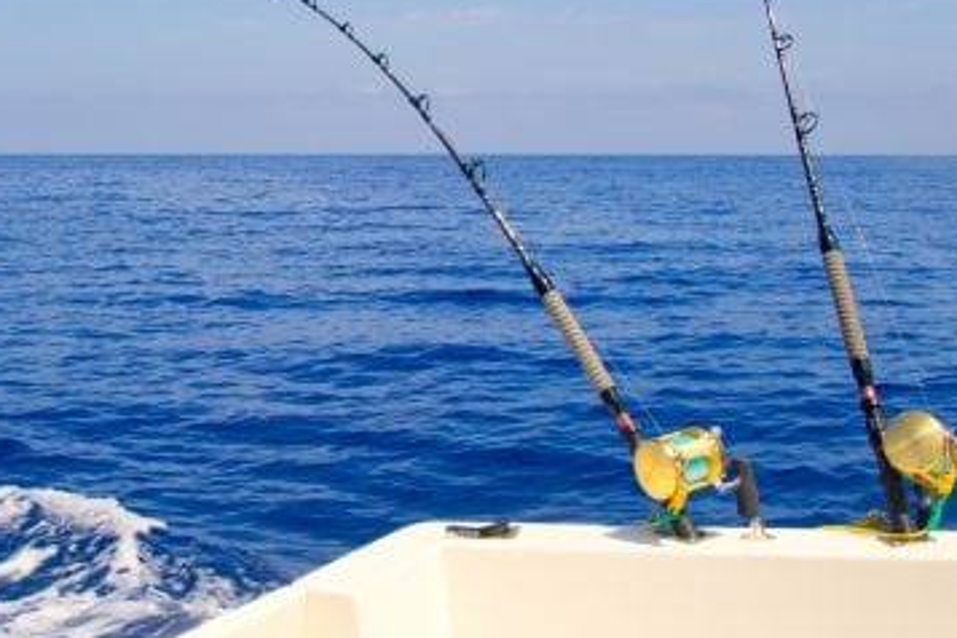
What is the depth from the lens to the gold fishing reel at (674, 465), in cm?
335.2
